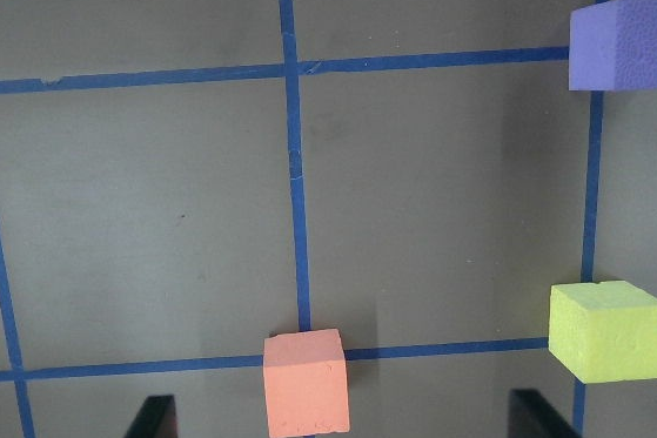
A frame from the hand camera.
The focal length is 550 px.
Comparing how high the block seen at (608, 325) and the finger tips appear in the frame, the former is higher.
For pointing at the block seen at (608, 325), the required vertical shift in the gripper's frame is down.
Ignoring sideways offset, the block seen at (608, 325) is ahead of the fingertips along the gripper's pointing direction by 0.235m.
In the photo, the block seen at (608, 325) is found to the right of the gripper.
